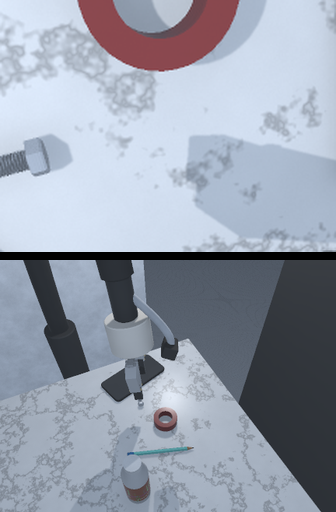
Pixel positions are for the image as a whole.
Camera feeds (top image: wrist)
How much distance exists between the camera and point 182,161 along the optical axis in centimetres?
20.6

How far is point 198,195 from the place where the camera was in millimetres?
211

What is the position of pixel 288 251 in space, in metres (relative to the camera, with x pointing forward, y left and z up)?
(0.227, -0.054, -0.056)

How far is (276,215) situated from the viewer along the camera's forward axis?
0.22m

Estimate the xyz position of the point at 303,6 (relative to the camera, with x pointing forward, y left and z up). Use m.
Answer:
(0.197, -0.052, 0.046)

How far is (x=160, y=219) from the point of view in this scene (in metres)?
0.21

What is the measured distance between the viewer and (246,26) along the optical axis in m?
0.20

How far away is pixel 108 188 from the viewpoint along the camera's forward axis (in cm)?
20.3

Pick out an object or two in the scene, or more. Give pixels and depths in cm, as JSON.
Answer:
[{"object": "bolt", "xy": [10, 163], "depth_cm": 18.4}]

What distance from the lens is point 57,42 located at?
18.4 centimetres

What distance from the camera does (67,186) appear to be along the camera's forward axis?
0.20 metres
